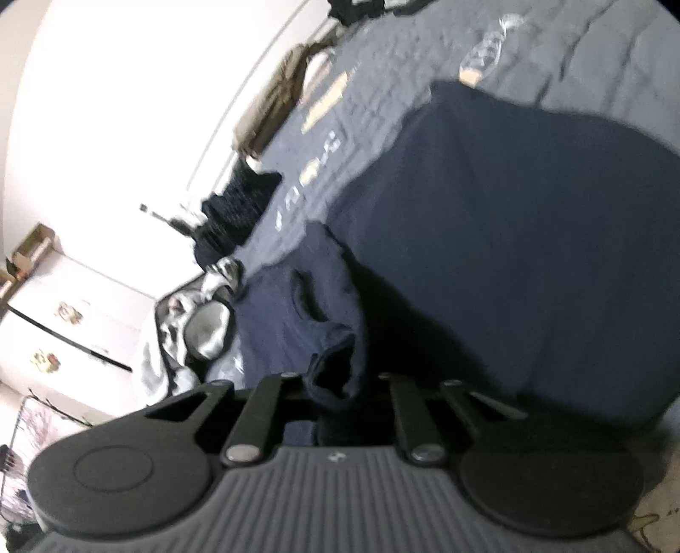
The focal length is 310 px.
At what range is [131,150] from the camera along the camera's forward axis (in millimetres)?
1563

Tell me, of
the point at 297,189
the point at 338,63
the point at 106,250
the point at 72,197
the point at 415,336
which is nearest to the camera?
the point at 415,336

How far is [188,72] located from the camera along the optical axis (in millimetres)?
1331

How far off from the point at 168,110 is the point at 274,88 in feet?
2.459

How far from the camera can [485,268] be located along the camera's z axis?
14.2 cm

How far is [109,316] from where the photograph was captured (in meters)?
1.875

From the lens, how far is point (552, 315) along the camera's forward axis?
0.108 metres

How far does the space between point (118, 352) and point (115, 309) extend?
0.381m

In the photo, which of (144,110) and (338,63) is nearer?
(338,63)

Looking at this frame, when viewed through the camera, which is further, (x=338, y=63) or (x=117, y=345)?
(x=117, y=345)

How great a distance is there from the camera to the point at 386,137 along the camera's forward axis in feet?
1.133

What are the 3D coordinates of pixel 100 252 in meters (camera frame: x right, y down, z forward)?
(-1.828, -0.258, 1.950)

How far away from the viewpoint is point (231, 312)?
1.657 feet

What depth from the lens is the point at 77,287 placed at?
180.0 cm

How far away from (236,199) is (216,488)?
2.436 feet

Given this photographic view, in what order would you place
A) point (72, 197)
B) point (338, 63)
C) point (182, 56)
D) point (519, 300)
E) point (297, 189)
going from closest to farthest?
point (519, 300)
point (297, 189)
point (338, 63)
point (182, 56)
point (72, 197)

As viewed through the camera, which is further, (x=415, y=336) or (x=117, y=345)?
(x=117, y=345)

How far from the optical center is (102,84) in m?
1.228

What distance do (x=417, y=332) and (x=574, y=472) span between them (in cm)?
12.3

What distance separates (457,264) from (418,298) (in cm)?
2.9

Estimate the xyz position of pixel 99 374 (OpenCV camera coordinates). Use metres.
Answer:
(-1.531, 0.567, 1.566)

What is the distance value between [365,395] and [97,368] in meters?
2.215

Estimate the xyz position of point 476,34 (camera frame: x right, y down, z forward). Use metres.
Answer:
(0.158, -0.283, 0.245)
